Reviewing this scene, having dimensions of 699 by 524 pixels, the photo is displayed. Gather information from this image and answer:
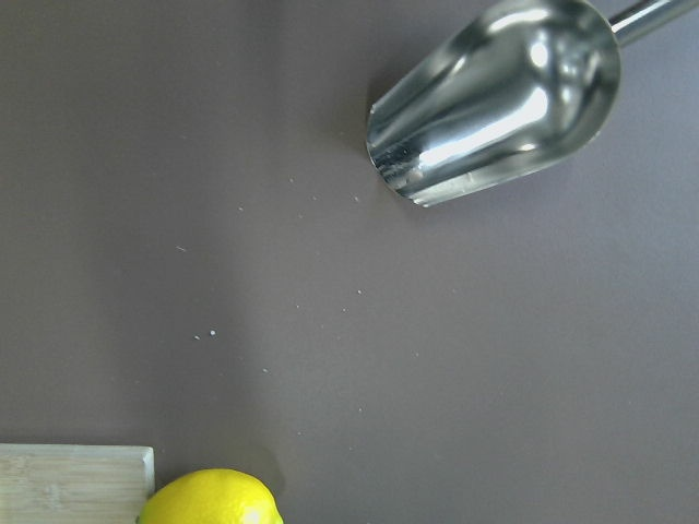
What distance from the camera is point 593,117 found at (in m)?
0.30

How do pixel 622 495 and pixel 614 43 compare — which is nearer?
pixel 614 43

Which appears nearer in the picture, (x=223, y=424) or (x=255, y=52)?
(x=255, y=52)

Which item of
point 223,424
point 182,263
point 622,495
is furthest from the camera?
point 622,495

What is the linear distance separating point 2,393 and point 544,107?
39.9 cm

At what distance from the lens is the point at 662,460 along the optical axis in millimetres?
388

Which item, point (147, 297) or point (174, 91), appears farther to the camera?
point (147, 297)

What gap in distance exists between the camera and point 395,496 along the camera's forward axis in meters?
0.38

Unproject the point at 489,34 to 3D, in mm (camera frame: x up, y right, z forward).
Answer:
(130, 80, 289)

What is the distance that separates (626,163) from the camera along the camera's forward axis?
34.3cm

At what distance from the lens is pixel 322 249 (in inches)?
13.36

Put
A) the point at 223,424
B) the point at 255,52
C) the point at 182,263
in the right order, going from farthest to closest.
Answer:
the point at 223,424, the point at 182,263, the point at 255,52

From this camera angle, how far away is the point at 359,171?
0.33 m

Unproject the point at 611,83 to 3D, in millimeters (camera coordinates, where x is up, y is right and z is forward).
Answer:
(102, 150, 291)

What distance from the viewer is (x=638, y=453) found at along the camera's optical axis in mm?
385

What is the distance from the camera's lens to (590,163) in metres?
0.34

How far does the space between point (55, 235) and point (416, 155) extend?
237 mm

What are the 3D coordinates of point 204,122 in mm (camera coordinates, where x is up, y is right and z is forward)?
(87, -92, 319)

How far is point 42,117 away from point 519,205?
31.2cm

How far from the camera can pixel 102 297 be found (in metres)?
0.34

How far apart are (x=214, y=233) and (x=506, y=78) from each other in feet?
0.67

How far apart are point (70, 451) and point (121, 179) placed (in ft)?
0.63

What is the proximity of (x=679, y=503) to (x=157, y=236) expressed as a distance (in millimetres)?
444
